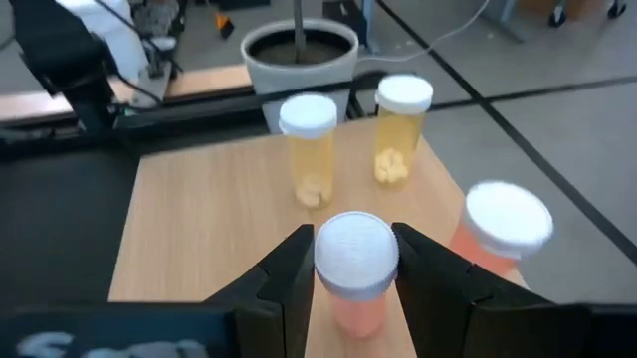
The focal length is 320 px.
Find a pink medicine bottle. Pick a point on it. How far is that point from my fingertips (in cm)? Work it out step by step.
Where the fingertips would meet: at (351, 236), depth ≈ 10.9 cm
Pink medicine bottle: at (354, 245), depth ≈ 9.8 cm
Ahead = object depth - fingertip depth = 9.8 - 10.9 = -1.1 cm
Right of the fingertips ≈ 0.0 cm
Down from the fingertips ≈ 0.1 cm
Straight-line distance = sqrt(ahead^2 + right^2 + down^2) = sqrt((-1.1)^2 + 0.0^2 + 0.1^2) = 1.1 cm
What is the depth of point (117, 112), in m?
0.470
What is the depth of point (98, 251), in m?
0.345
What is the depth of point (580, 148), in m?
1.651
